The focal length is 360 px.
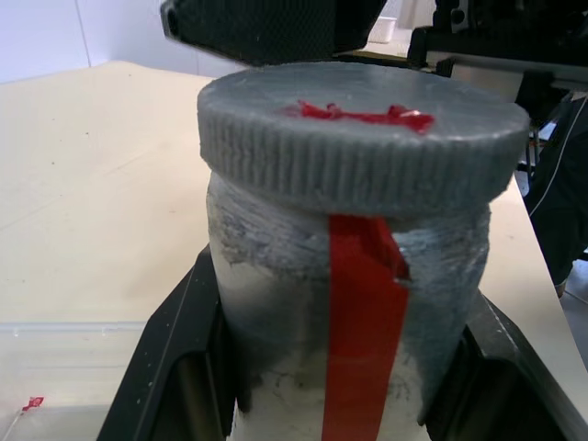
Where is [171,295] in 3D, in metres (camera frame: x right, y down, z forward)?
(-0.023, 0.014, 0.067)

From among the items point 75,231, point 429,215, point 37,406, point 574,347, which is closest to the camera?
point 429,215

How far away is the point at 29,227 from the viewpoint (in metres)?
0.259

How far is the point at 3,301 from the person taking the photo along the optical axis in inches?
7.87

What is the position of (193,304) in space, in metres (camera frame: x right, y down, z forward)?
(-0.018, 0.015, 0.065)

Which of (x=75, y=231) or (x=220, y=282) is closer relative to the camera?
(x=220, y=282)

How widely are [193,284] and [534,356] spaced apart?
0.061m

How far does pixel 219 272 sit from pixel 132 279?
0.603 feet

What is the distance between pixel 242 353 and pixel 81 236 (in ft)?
0.781

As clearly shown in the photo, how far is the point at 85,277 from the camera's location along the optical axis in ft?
0.720

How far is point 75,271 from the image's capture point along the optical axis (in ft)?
0.733

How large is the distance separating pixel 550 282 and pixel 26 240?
1.180 feet

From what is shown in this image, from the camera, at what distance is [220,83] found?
63 mm

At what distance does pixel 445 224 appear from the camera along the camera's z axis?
55mm

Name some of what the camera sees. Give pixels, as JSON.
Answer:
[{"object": "jar", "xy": [340, 304]}]

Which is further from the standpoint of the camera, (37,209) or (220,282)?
(37,209)

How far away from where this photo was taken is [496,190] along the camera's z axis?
0.177 feet

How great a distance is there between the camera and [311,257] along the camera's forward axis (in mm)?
53
